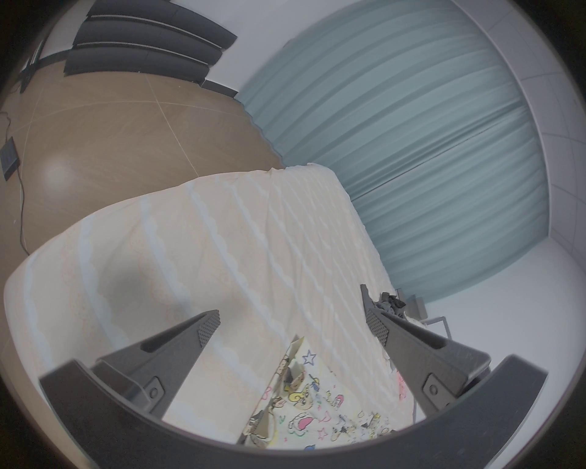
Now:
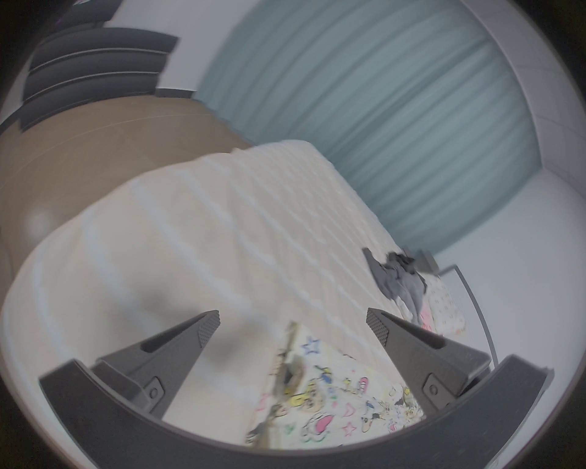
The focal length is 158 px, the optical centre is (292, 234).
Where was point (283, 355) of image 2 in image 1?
[287, 360]
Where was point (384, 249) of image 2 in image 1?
[379, 289]
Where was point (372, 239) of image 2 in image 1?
[371, 277]
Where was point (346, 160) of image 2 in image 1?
[362, 195]
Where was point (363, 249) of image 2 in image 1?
[361, 285]
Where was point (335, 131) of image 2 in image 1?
[358, 165]
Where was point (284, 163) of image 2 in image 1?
[310, 191]
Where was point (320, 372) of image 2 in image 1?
[311, 380]
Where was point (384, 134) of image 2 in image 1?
[403, 179]
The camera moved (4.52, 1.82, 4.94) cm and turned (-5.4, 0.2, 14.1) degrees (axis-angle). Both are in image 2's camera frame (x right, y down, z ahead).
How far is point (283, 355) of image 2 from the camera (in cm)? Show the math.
Match in image 1: (287, 360)
Lens distortion: too large to triangulate
Depth by eye ≈ 16.0 cm
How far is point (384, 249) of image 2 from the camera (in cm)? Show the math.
Match in image 1: (379, 289)
Lens distortion: too large to triangulate
Depth by eye ≈ 78.9 cm
